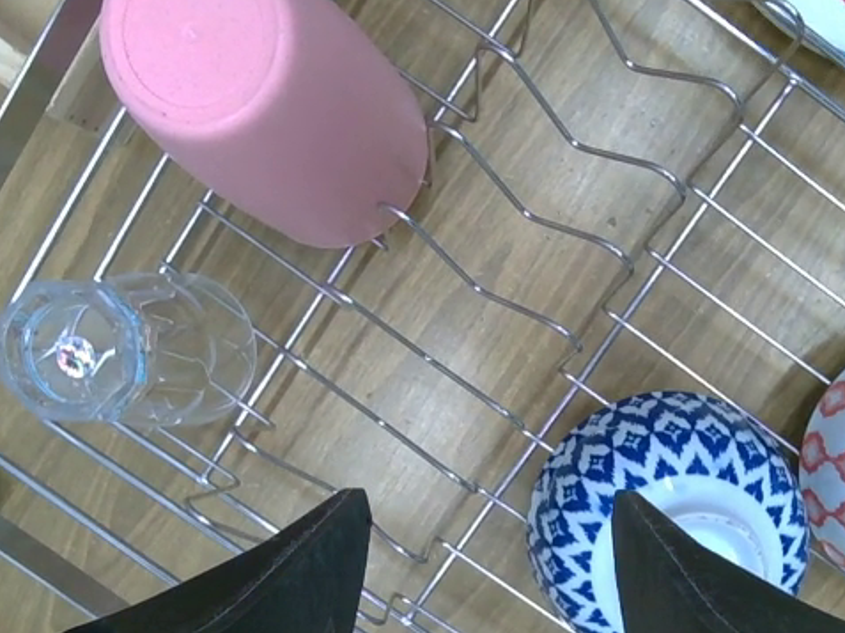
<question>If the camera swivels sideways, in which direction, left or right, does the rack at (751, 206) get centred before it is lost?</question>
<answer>right</answer>
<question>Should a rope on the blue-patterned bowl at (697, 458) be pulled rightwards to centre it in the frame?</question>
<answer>no</answer>
